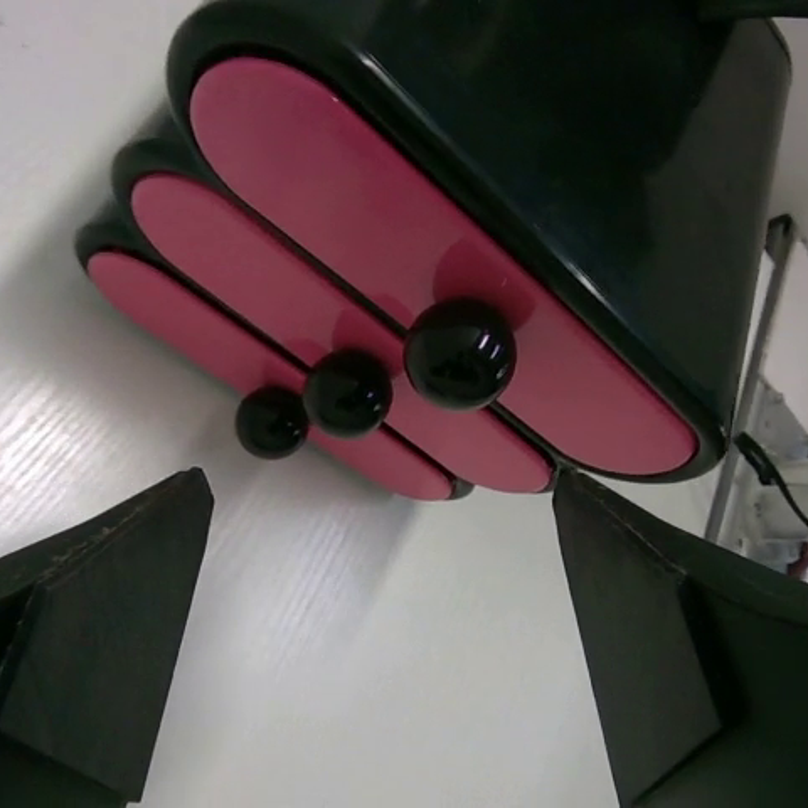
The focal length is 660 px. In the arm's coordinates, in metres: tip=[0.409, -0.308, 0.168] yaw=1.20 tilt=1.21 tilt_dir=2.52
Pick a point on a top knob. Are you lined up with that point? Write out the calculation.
Top knob: pixel (460, 354)
Going straight down, the gripper lands at: (187, 533)
Error right in the image: about 0.024 m
Error up in the image: about 0.036 m
Image right, in the arm's axes = (cos(yaw), sin(yaw)) = (cos(1.20), sin(1.20)) = (0.362, 0.932)
Image up, in the arm's axes = (-sin(yaw), cos(yaw)) = (-0.932, 0.362)
Move = error right * image right + error up * image up = 0.024 * (0.362, 0.932) + 0.036 * (-0.932, 0.362) = (-0.025, 0.035) m
Target = tip + move = (0.409, -0.308) + (-0.025, 0.035) = (0.384, -0.273) m
Distance to move = sqrt((-0.025)^2 + 0.035^2) = 0.043 m
Lined up (within 0.02 m)? 0.043 >= 0.02, so no
